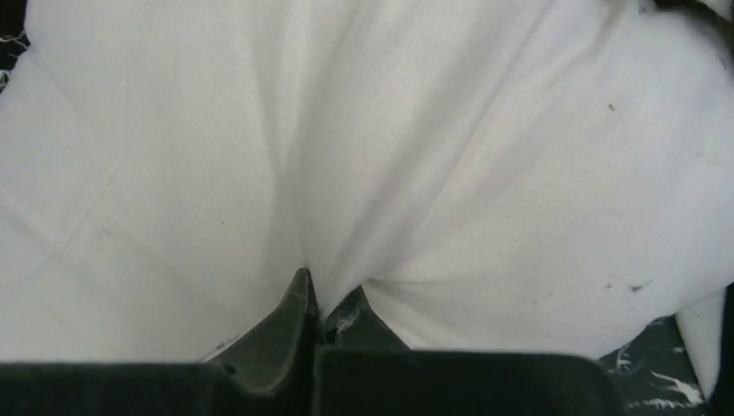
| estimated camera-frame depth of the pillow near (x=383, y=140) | 12.9 cm |
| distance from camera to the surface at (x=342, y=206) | 13.1 cm |
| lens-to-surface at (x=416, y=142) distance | 13.1 cm |
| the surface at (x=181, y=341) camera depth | 15.4 cm |
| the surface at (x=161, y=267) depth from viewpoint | 15.5 cm |
